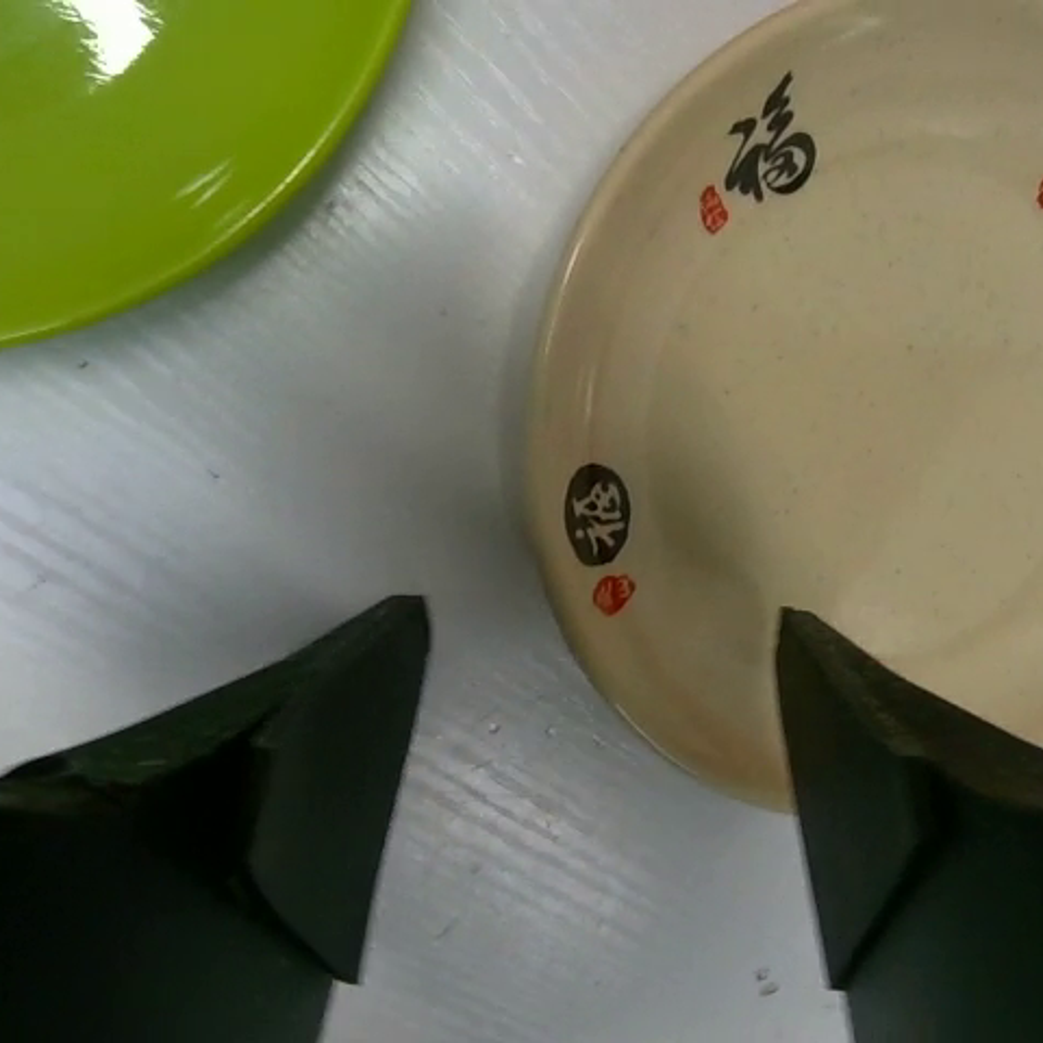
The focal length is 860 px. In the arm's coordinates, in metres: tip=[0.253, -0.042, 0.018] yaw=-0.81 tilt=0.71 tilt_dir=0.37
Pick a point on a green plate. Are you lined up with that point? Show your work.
Green plate: at (118, 140)
Going straight down, the gripper lands at: (593, 624)
Gap right in the image ≈ -0.065 m
Gap up in the image ≈ 0.075 m
Image right, in the arm's axes = (cos(yaw), sin(yaw)) = (cos(-0.81), sin(-0.81)) = (0.689, -0.724)
Image up, in the arm's axes = (-sin(yaw), cos(yaw)) = (0.724, 0.689)
Move = gap right × image right + gap up × image up = -0.065 × (0.689, -0.724) + 0.075 × (0.724, 0.689) = (0.010, 0.099) m
New position = tip + move = (0.253, -0.042) + (0.010, 0.099) = (0.263, 0.057) m
Distance to move = √(0.010² + 0.099²) = 0.100 m
Lined up (within 0.02 m)? 0.100 ≥ 0.02, so no
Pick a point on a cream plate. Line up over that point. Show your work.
Cream plate: at (900, 363)
Going straight down, the gripper lands at: (593, 624)
Gap right in the image ≈ 0.064 m
Gap up in the image ≈ 0.044 m
Image right, in the arm's axes = (cos(yaw), sin(yaw)) = (cos(-0.81), sin(-0.81)) = (0.689, -0.724)
Image up, in the arm's axes = (-sin(yaw), cos(yaw)) = (0.724, 0.689)
Move = gap right × image right + gap up × image up = 0.064 × (0.689, -0.724) + 0.044 × (0.724, 0.689) = (0.076, -0.016) m
New position = tip + move = (0.253, -0.042) + (0.076, -0.016) = (0.329, -0.058) m
Distance to move = √(0.076² + (-0.016)²) = 0.078 m
Already lined up (within 0.02 m)? 0.078 ≥ 0.02, so no
